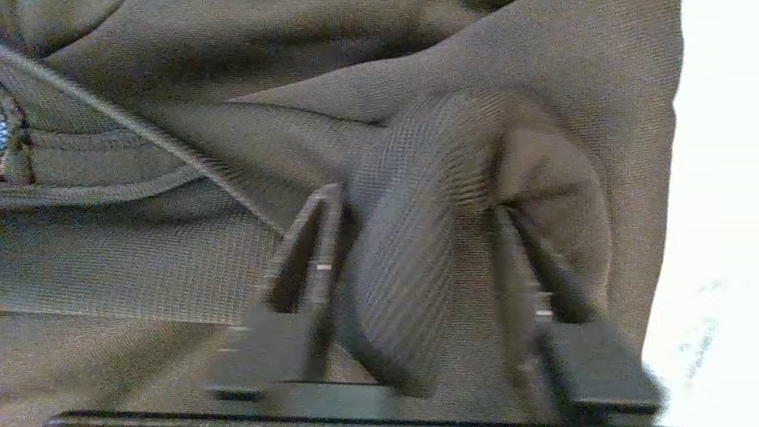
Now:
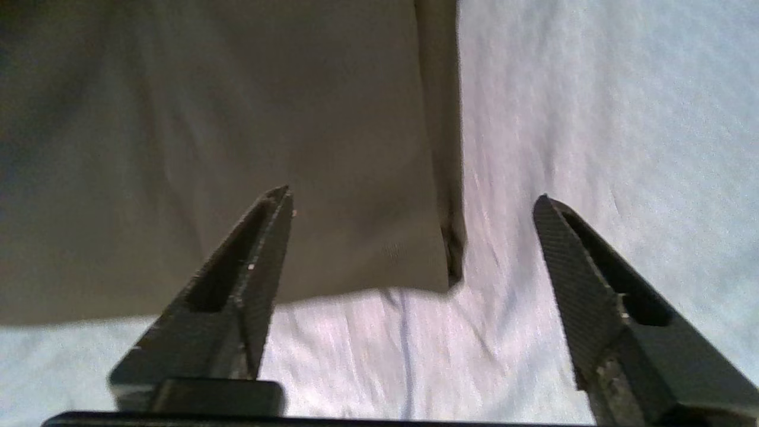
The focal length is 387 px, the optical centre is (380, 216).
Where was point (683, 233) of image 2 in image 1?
out of view
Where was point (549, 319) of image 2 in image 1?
out of view
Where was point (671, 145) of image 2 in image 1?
out of view
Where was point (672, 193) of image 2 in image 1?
out of view
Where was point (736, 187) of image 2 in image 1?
out of view
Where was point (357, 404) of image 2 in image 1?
out of view
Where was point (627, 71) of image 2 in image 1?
out of view
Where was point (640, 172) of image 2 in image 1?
out of view
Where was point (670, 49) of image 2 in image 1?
out of view
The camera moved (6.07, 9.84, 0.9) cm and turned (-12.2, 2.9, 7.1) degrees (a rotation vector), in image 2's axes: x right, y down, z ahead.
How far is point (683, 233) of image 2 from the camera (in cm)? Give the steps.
In image 1: out of view, so can't triangulate
Estimated depth ≈ 20.8 cm
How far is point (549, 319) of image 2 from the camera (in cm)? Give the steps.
In image 1: out of view, so can't triangulate
Estimated depth ≈ 22.9 cm
